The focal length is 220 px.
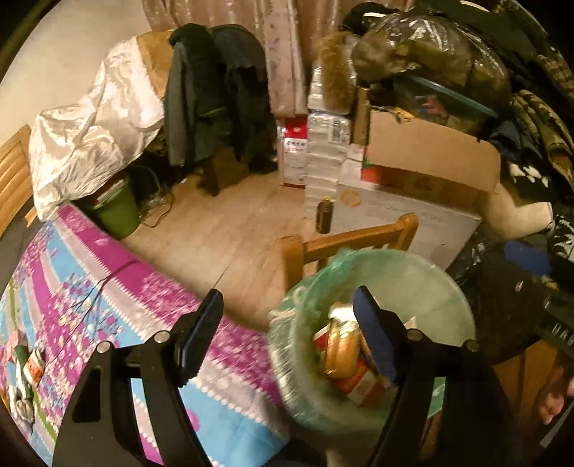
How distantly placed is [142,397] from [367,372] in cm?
32.5

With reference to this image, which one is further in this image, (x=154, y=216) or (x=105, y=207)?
(x=154, y=216)

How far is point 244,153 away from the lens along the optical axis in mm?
1244

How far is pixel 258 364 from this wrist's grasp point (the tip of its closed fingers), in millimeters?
168

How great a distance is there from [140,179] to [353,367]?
4.730 feet

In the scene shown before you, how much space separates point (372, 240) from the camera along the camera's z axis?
0.35 m

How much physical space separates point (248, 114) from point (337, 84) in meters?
0.51

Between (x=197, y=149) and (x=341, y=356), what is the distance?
1.07m

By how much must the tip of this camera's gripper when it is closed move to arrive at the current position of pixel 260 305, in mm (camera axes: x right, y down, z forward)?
(-113, 233, 715)

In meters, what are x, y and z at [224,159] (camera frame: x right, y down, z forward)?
(-0.410, -0.494, 1.285)

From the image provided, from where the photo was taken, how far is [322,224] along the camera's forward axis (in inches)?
41.58

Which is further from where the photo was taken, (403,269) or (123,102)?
(123,102)

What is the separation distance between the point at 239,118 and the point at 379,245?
0.95 metres

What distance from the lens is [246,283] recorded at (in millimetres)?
915

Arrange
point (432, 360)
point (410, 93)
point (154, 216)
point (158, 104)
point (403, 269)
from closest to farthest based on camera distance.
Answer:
1. point (432, 360)
2. point (403, 269)
3. point (410, 93)
4. point (158, 104)
5. point (154, 216)

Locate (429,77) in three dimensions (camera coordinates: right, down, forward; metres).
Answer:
(0.306, -0.351, 0.309)

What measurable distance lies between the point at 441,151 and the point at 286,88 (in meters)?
0.81

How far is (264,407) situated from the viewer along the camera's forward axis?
20.0 centimetres

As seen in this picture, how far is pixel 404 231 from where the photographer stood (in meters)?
0.36

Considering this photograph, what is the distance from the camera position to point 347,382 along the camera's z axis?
0.27 metres

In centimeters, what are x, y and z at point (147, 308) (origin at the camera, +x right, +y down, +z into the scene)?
(-21.0, 10.3, 26.7)

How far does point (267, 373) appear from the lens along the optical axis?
23.6 cm

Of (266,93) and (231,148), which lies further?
(231,148)

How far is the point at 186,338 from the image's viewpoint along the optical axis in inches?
2.79

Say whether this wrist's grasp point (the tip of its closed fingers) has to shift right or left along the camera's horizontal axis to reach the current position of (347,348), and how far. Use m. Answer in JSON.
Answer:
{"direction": "right", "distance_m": 0.083}

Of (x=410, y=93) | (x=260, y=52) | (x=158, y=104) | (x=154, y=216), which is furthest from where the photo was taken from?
(x=154, y=216)

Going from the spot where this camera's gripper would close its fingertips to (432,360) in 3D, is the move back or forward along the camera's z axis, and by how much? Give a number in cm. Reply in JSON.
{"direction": "back", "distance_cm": 7.5}
